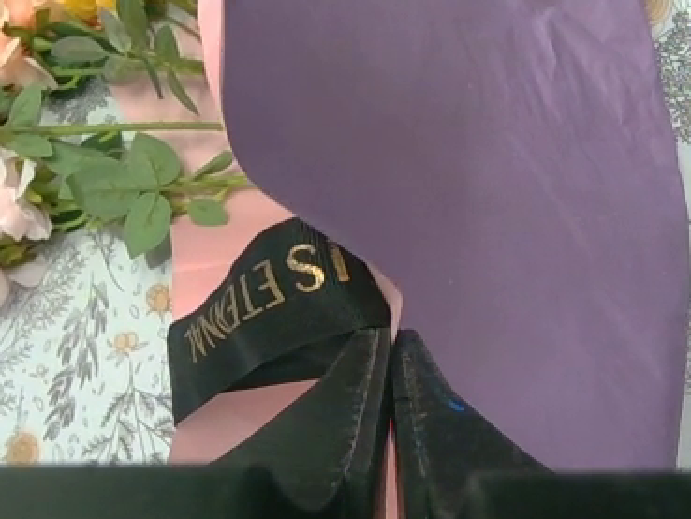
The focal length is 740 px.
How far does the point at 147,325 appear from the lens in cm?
49.2

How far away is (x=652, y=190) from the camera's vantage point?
0.37 m

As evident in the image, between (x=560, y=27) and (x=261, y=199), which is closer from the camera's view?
(x=560, y=27)

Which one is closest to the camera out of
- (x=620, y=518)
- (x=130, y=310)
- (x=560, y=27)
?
(x=620, y=518)

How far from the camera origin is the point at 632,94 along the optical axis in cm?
37.6

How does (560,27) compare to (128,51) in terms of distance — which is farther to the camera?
(128,51)

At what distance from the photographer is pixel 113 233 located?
1.697 feet

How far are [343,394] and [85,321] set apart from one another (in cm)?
44.5

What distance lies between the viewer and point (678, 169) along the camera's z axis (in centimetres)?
37.8

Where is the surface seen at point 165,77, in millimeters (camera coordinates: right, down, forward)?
(-125, -127, 521)

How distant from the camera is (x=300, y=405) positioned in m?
0.10

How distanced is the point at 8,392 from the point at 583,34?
0.44 m

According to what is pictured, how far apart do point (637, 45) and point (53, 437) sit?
43.8 cm

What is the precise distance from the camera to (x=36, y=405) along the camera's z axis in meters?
0.51

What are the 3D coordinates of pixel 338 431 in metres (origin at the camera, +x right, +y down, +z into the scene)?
(-0.001, 0.021, 0.090)

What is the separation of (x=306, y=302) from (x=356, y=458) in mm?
63

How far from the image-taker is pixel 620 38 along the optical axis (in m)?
0.38

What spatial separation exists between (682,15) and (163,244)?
0.35 m

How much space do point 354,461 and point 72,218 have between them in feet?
1.61

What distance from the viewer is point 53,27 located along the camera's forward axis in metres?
0.53

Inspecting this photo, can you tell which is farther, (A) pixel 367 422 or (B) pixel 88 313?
(B) pixel 88 313

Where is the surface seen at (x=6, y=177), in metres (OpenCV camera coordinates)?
(-0.219, -0.053, 0.489)

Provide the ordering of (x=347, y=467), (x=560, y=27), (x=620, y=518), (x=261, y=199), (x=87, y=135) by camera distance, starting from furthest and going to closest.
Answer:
(x=87, y=135) > (x=261, y=199) > (x=560, y=27) > (x=347, y=467) > (x=620, y=518)
